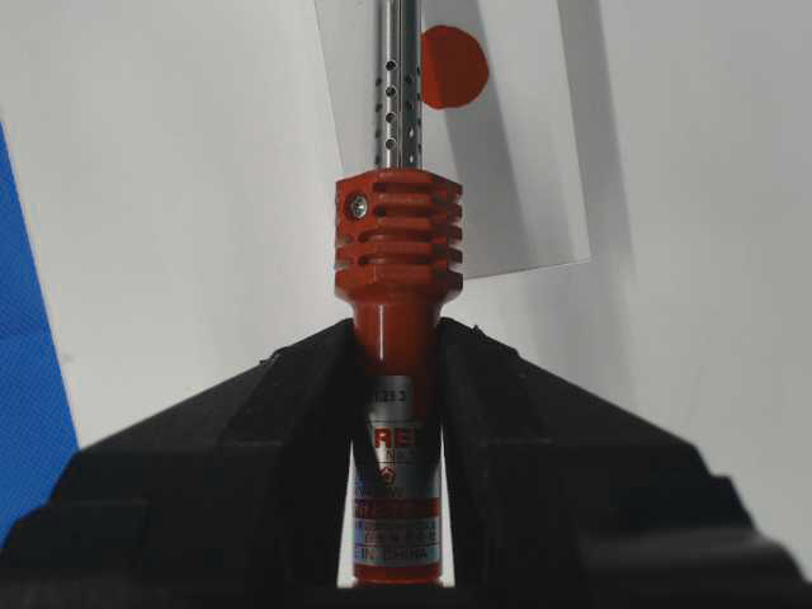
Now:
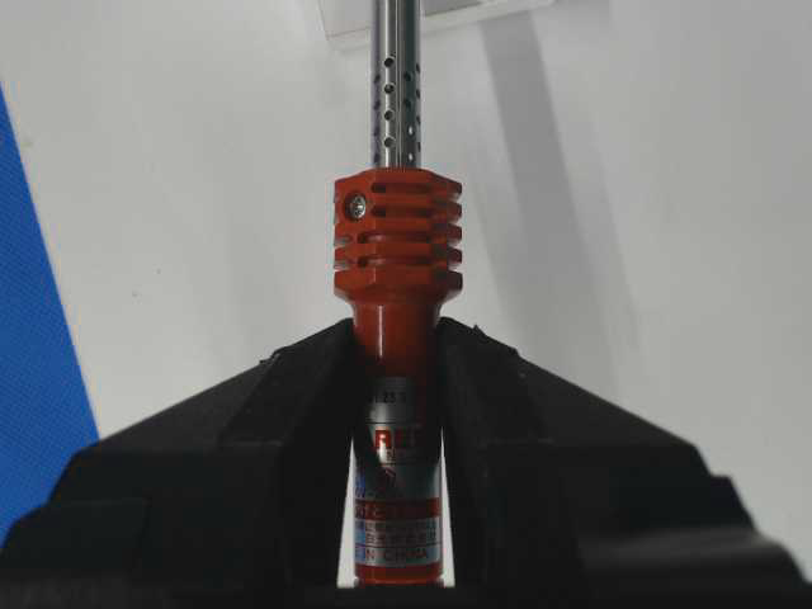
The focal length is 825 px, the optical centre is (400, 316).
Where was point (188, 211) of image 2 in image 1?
hidden
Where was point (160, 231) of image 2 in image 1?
hidden
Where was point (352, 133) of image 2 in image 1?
hidden
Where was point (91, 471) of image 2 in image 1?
on the gripper
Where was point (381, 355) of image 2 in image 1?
moved
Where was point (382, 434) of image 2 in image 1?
moved
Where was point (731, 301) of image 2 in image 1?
hidden
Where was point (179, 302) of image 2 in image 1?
hidden
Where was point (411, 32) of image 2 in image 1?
moved
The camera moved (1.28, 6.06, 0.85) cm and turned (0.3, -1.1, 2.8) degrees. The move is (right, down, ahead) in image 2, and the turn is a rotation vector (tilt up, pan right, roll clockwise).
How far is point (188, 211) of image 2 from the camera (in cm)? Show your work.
In image 1: hidden, so can't triangulate
Estimated depth: about 21.7 cm
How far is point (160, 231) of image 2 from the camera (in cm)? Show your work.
In image 1: hidden, so can't triangulate
Estimated depth: about 21.7 cm
